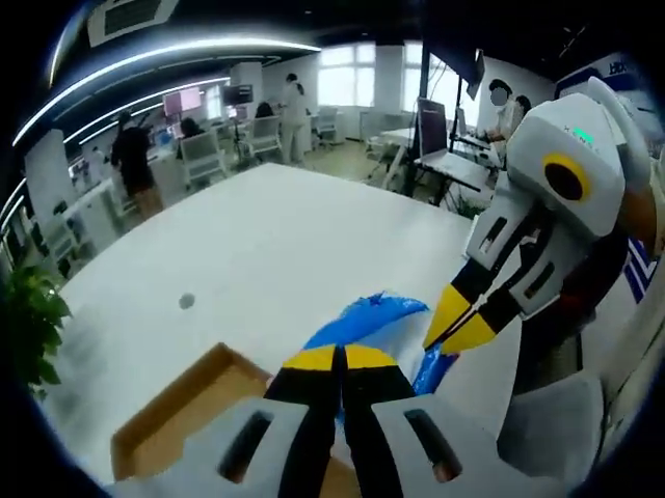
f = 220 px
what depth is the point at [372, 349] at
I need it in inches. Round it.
Around 4 in

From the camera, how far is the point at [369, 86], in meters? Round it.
Around 3.89 m

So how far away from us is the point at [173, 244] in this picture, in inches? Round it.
Around 20 in

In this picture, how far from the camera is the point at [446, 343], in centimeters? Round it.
Around 12 cm

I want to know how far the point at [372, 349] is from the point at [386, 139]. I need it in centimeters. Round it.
Around 251 cm

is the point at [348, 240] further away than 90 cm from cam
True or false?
False

